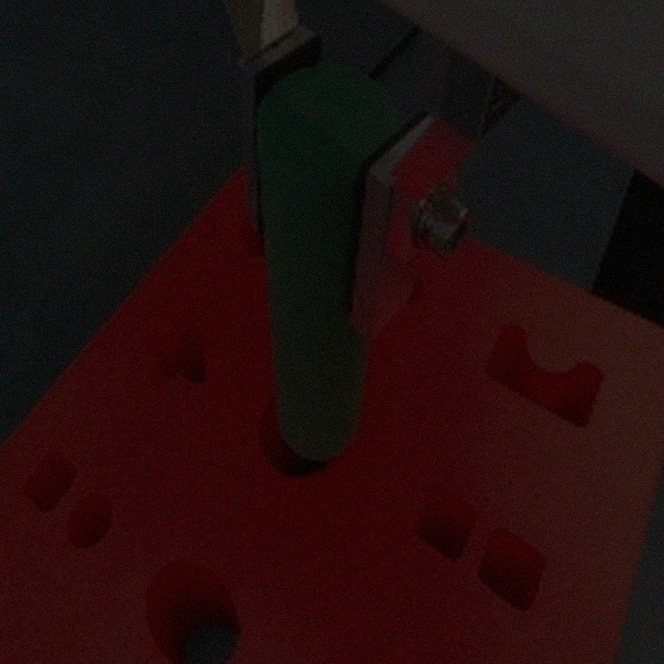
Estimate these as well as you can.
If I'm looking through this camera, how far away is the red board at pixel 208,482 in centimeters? The camera sees the red board at pixel 208,482 at a depth of 20.5 centimeters.
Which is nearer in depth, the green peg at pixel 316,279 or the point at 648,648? The green peg at pixel 316,279 and the point at 648,648 differ in depth, and the closer of them is the green peg at pixel 316,279.
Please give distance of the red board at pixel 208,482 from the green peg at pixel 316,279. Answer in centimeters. The red board at pixel 208,482 and the green peg at pixel 316,279 sit about 10.3 centimeters from each other.
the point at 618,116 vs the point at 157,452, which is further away Measured from the camera, the farther of the point at 618,116 and the point at 157,452 is the point at 157,452.
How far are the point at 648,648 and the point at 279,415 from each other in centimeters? The segment joining the point at 648,648 and the point at 279,415 has a length of 16.6 centimeters.
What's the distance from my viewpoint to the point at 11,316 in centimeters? The point at 11,316 is at a depth of 27.4 centimeters.
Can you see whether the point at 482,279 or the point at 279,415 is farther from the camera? For the point at 482,279 versus the point at 279,415, the deeper object is the point at 482,279.
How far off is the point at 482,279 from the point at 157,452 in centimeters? Straight-line distance, the point at 157,452 to the point at 482,279: 15.8 centimeters.
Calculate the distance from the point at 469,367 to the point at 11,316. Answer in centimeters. Straight-line distance, the point at 469,367 to the point at 11,316: 23.6 centimeters.
